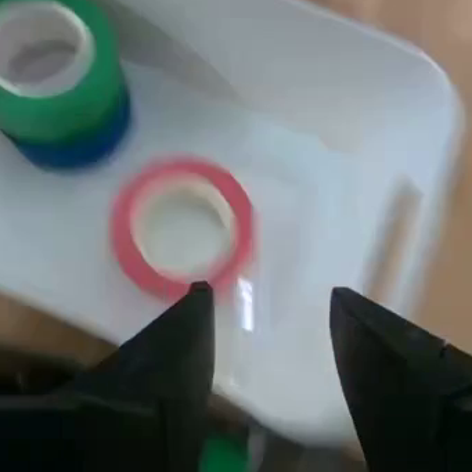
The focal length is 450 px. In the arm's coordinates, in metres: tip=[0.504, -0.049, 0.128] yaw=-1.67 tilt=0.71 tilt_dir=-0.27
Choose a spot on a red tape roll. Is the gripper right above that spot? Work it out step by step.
Red tape roll: at (184, 227)
Where the gripper would land: (224, 346)
Error right in the picture ≈ -0.021 m
Error up in the picture ≈ 0.057 m
Picture right, in the arm's axes = (cos(yaw), sin(yaw)) = (cos(-1.67), sin(-1.67)) = (-0.099, -0.995)
Picture up, in the arm's axes = (-sin(yaw), cos(yaw)) = (0.995, -0.099)
Move = error right × picture right + error up × picture up = -0.021 × (-0.099, -0.995) + 0.057 × (0.995, -0.099) = (0.059, 0.015) m
Target = tip + move = (0.504, -0.049) + (0.059, 0.015) = (0.563, -0.034) m
Distance to move = √(0.059² + 0.015²) = 0.061 m
Lined up (within 0.02 m)? 0.061 ≥ 0.02, so no
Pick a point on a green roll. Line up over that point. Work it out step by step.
Green roll: at (35, 54)
Where the gripper would land: (224, 346)
Error right in the picture ≈ -0.088 m
Error up in the picture ≈ 0.114 m
Picture right, in the arm's axes = (cos(yaw), sin(yaw)) = (cos(-1.67), sin(-1.67)) = (-0.099, -0.995)
Picture up, in the arm's axes = (-sin(yaw), cos(yaw)) = (0.995, -0.099)
Move = error right × picture right + error up × picture up = -0.088 × (-0.099, -0.995) + 0.114 × (0.995, -0.099) = (0.122, 0.076) m
Target = tip + move = (0.504, -0.049) + (0.122, 0.076) = (0.626, 0.027) m
Distance to move = √(0.122² + 0.076²) = 0.144 m
Lined up before the move (within 0.02 m)? 0.144 ≥ 0.02, so no
